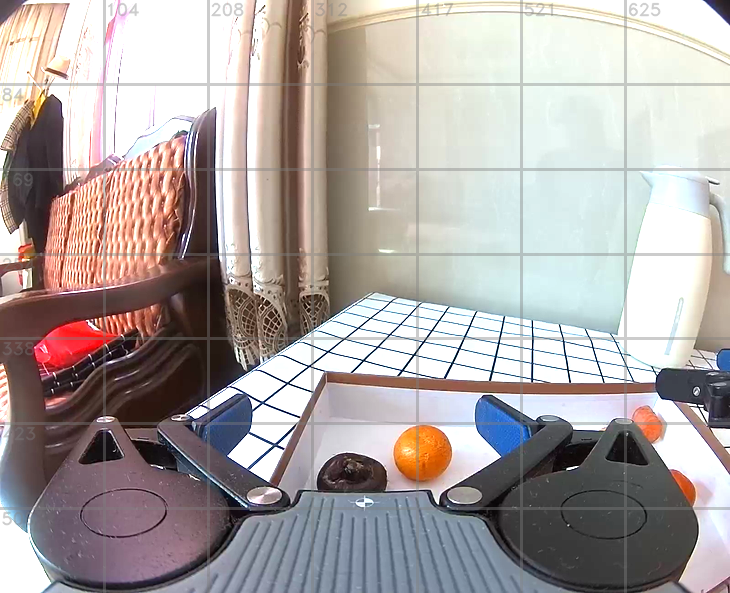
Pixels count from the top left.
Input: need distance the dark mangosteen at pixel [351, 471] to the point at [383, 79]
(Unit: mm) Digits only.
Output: 614
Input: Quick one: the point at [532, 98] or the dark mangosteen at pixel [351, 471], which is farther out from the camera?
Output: point at [532, 98]
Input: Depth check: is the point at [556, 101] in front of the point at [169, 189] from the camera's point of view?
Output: yes
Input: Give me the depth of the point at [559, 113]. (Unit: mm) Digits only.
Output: 407
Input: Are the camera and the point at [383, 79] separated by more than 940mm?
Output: no
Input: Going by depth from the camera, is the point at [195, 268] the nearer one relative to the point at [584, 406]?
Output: no
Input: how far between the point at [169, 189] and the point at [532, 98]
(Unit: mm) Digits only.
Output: 717
